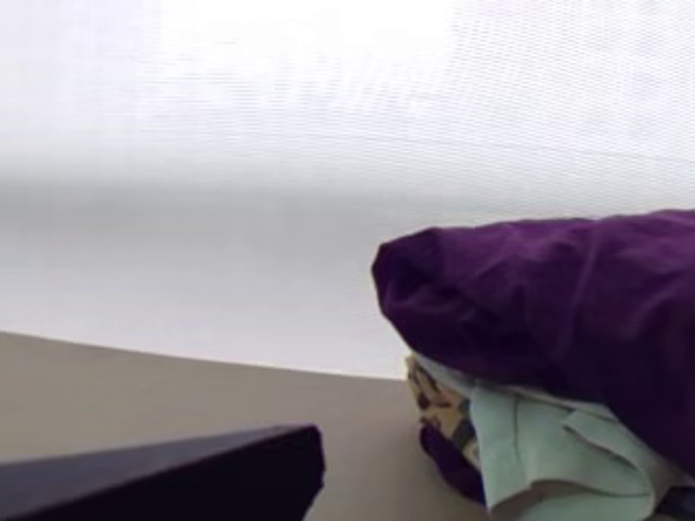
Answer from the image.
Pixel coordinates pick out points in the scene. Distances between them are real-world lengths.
Please compute the straight-line distance between the spot at pixel (x=191, y=419) and the spot at pixel (x=277, y=381). No need to be exact.

9 cm

i need the depth for the spot at pixel (x=229, y=162)
No need to be exact.

67 cm

Distance of the spot at pixel (x=589, y=168) from camera < 32 cm? Write 1 for yes and 0 for no.

0

Find the depth of the spot at pixel (x=455, y=503). No need to be exact.

38 cm

depth from camera for the spot at pixel (x=277, y=381)
No need to be exact.

57 cm

Camera-to-spot at pixel (x=191, y=419) range? No need to be exact.

49 cm

Could you estimate how far the spot at pixel (x=248, y=450) is from the camera? No need to be exact.

9 cm

